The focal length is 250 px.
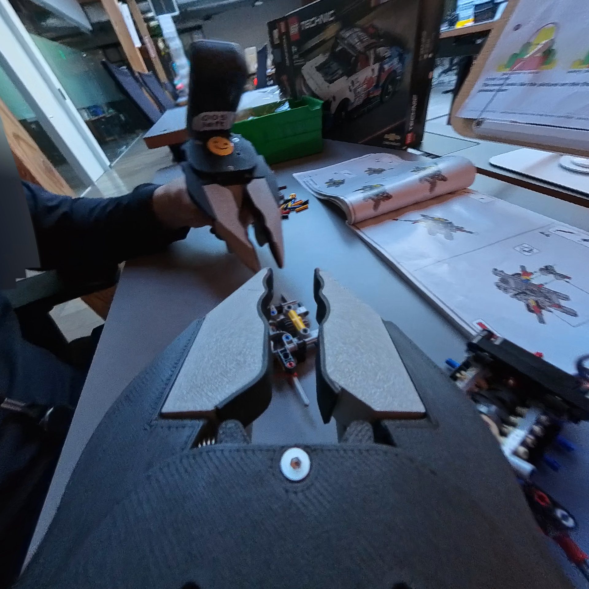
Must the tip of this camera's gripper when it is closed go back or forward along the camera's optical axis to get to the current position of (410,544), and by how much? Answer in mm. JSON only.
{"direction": "back", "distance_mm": 113}

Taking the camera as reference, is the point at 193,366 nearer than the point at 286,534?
No

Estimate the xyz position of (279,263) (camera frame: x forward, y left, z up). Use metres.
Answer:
(0.253, 0.015, 0.031)

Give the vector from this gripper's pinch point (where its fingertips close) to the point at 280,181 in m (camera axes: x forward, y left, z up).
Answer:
(0.375, 0.029, 0.228)

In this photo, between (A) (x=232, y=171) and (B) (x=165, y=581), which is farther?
(A) (x=232, y=171)

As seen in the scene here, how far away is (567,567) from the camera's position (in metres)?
0.111

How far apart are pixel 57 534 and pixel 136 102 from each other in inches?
58.30

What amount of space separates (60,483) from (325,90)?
83.6cm

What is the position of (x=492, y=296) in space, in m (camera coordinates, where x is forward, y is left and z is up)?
(0.219, -0.175, -0.002)

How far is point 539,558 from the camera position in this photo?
4.2cm

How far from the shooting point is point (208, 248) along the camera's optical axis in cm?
37.5

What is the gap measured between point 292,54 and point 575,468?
91.1cm

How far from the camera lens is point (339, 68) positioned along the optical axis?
57.2 cm

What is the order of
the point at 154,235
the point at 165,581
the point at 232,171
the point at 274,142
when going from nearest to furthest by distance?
the point at 165,581 < the point at 232,171 < the point at 154,235 < the point at 274,142

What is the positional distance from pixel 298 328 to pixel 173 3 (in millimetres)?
7804

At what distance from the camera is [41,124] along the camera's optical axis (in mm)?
3207

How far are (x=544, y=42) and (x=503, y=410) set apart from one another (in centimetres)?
44.9

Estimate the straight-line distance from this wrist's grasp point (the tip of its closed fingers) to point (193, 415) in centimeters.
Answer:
10.4

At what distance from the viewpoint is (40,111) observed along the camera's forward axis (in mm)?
3120

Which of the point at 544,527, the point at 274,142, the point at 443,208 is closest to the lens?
the point at 544,527

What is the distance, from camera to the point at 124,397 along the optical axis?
2.65 inches

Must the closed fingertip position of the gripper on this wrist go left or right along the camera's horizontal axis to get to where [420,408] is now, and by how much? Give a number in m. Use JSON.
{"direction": "right", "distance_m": 0.033}

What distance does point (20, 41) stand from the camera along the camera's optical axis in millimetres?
3112

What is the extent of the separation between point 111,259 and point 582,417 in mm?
484

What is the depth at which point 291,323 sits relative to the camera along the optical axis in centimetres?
21.7

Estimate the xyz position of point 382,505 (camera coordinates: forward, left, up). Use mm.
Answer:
(44, -16, -38)
